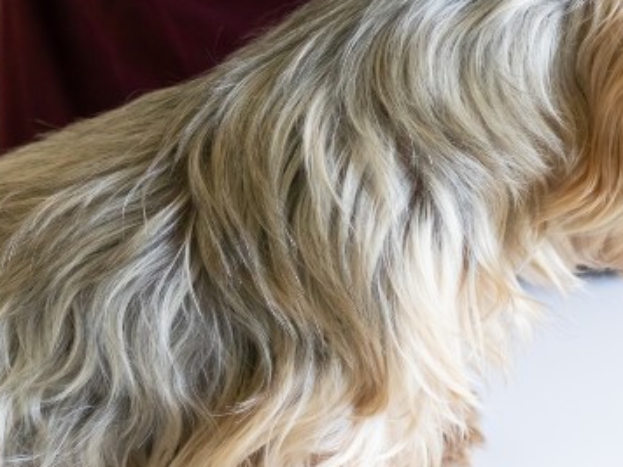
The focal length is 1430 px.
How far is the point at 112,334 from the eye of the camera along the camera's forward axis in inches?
27.7

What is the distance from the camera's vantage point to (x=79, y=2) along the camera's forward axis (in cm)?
113

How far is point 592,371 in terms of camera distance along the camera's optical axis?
3.22ft

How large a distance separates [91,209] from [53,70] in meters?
0.47

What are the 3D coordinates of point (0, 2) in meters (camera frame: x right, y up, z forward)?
(-0.26, 0.19, 1.20)

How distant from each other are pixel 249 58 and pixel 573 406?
1.13ft

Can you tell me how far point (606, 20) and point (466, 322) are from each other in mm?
173

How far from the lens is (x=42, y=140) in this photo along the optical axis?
815mm

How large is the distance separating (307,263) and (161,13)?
0.41 metres

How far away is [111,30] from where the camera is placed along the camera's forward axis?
111cm

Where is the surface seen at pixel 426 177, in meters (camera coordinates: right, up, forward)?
(0.06, 0.03, 0.71)

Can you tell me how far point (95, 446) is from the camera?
0.72 m

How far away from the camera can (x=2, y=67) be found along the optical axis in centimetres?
122

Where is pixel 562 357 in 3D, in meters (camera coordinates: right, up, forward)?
(0.18, -0.09, 1.00)

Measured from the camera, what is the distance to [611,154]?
707mm

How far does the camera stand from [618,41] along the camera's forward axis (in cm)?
69

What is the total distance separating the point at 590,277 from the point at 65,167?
0.51 m

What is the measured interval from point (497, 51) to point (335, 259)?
0.43 ft
